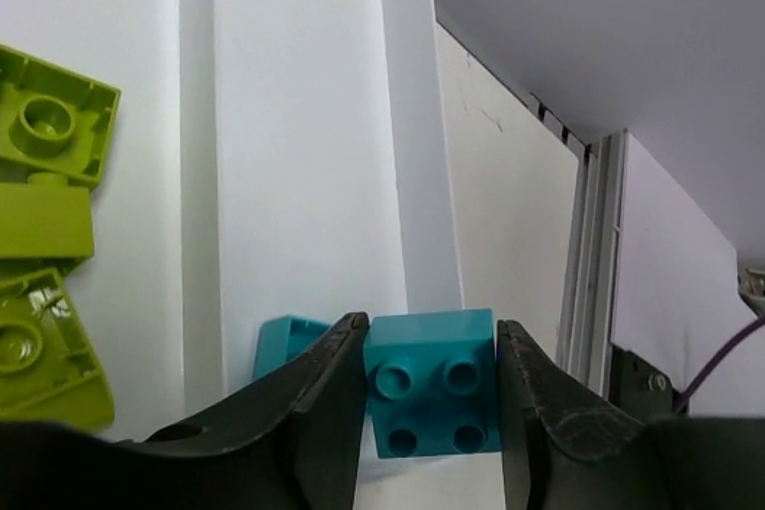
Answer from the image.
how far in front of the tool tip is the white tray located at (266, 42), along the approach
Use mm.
143 millimetres
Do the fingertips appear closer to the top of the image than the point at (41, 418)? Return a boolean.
True
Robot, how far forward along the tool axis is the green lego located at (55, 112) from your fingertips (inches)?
2.2 inches
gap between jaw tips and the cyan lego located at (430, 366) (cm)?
1.7 centimetres
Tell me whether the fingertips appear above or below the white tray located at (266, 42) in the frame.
Below
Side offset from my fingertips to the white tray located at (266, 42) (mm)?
75 millimetres to the left
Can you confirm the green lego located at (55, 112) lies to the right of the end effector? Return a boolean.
False
